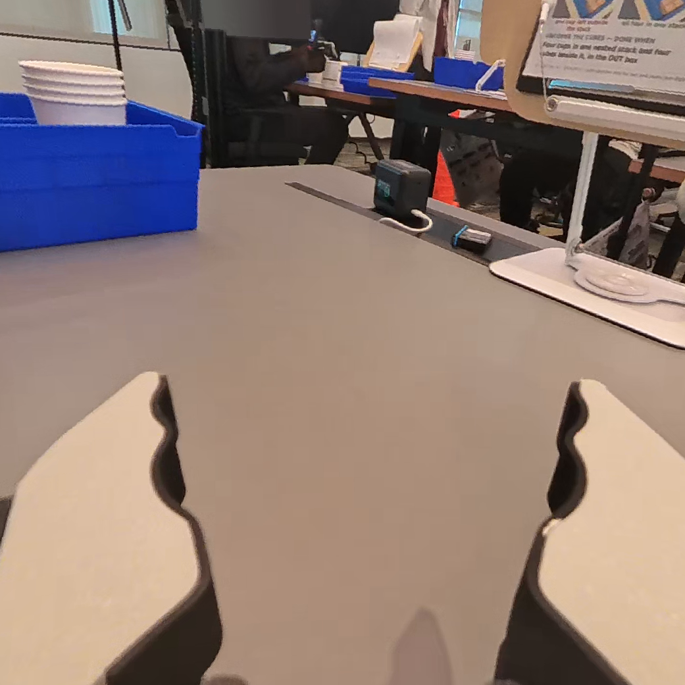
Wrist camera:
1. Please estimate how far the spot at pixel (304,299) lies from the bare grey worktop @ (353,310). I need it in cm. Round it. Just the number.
4
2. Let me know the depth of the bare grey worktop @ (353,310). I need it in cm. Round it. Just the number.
45
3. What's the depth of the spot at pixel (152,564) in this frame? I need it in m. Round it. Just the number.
0.07
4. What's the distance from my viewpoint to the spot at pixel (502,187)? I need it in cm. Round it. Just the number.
273
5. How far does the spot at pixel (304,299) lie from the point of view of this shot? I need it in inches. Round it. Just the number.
18
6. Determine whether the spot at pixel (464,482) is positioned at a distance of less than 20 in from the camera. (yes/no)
yes
